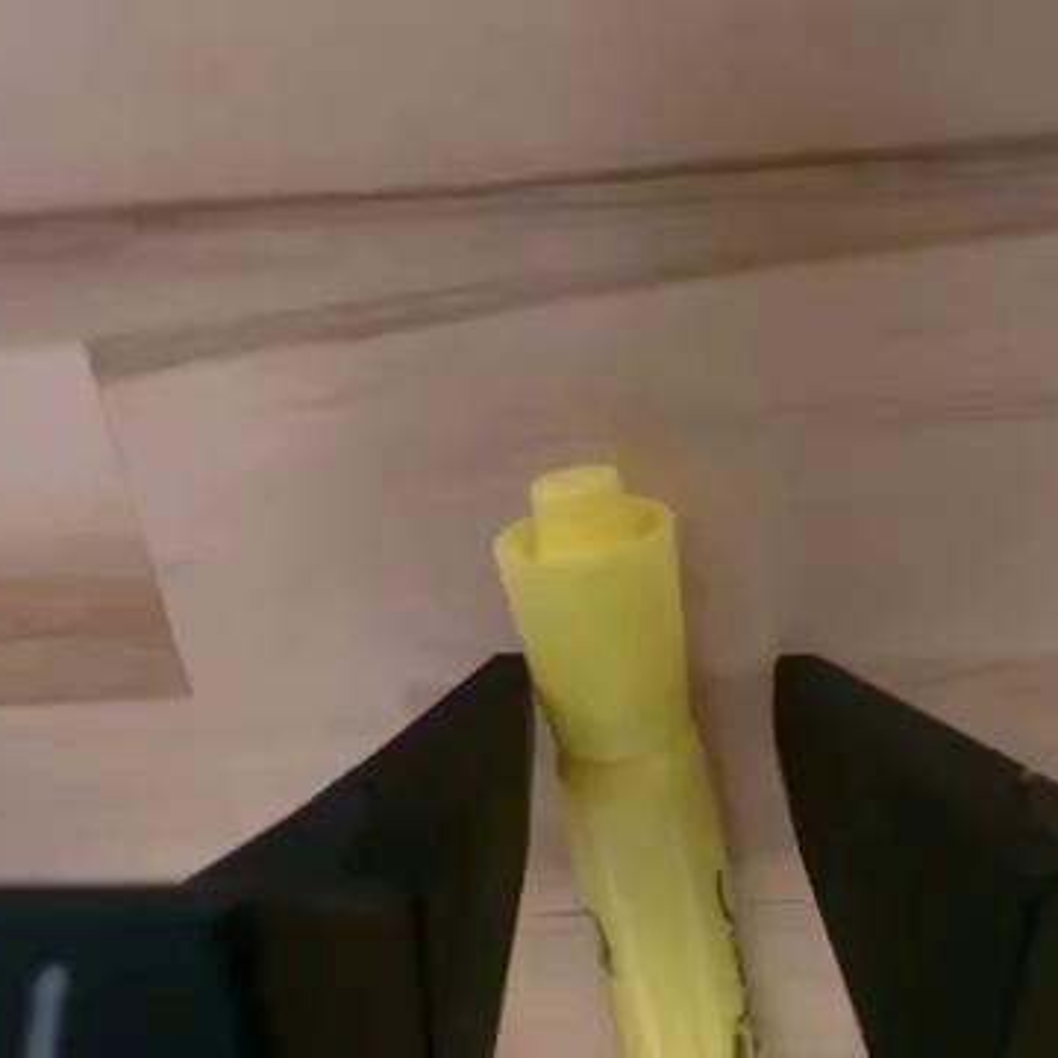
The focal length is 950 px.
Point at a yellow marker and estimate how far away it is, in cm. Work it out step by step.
Location: (630, 733)
Edge pixels: (559, 775), (704, 752)
Size in pixels = √((704 - 559)² + (775 - 752)²) = 147 px
True size ≈ 1.6 cm
Distance = focal length × true size / size in pixels = 950 × 1.6 / 147 = 10.3 cm
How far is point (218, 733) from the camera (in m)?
0.12
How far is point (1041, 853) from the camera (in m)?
0.06
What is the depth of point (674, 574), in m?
0.10
